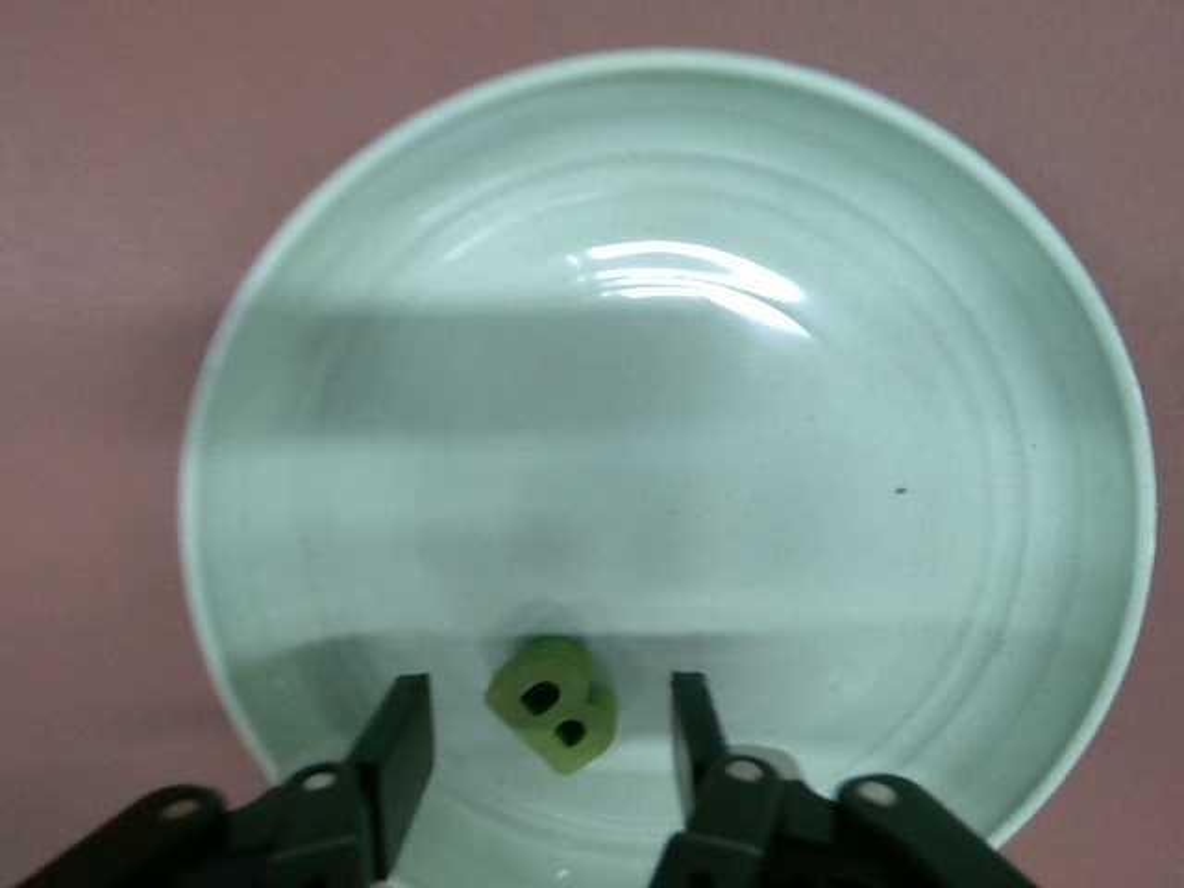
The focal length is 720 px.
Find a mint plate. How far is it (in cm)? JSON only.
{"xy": [740, 426], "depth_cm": 16.2}
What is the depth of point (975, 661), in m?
0.167
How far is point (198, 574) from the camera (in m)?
0.153
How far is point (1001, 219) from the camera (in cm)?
13.1
